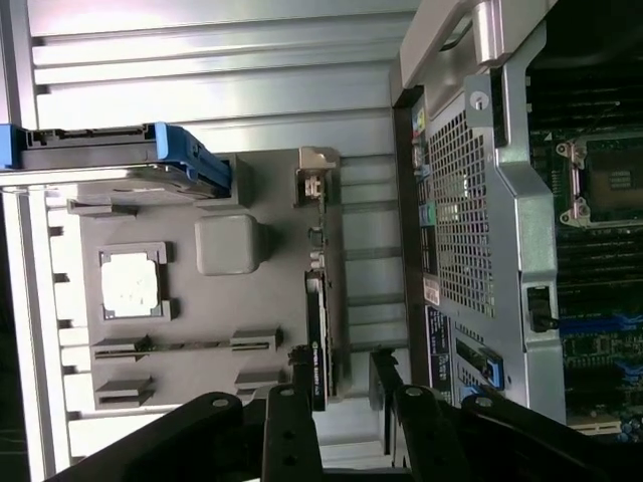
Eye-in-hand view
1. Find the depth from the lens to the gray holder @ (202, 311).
Roughly 12.9 in
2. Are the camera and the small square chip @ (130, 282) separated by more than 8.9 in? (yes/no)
Yes
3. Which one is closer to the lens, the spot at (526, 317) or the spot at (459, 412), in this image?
The spot at (459, 412)
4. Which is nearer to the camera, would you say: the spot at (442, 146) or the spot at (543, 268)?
The spot at (543, 268)
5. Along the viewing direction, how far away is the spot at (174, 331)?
Roughly 12.9 in
